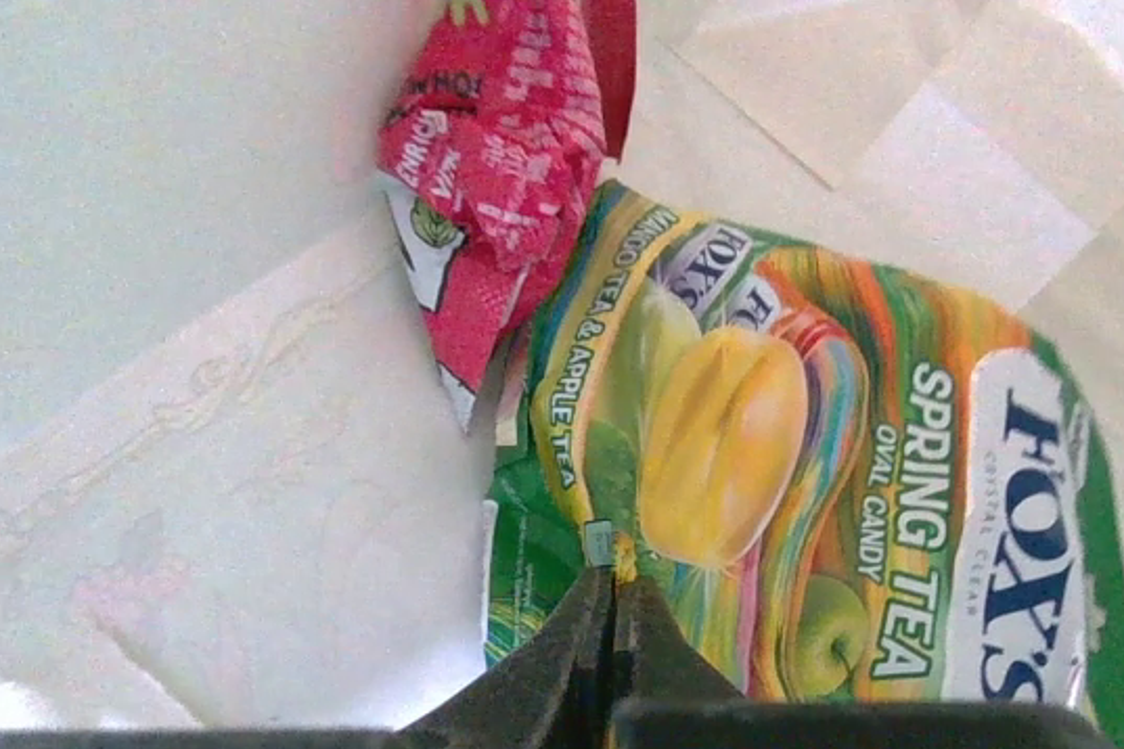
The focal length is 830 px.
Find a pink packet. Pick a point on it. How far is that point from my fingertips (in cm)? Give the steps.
Where the fingertips would meet: pixel (635, 583), depth ≈ 14.9 cm
Pink packet: pixel (490, 191), depth ≈ 17.8 cm
Ahead = object depth − fingertip depth = 17.8 − 14.9 = 2.9 cm
Right of the fingertips ≈ -3.2 cm
Down from the fingertips ≈ -8.2 cm
Total distance = √(ahead² + right² + down²) = √(2.9² + (-3.2)² + (-8.2)²) = 9.3 cm
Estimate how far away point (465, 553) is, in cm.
17.0
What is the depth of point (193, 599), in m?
0.150
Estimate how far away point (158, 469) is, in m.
0.156
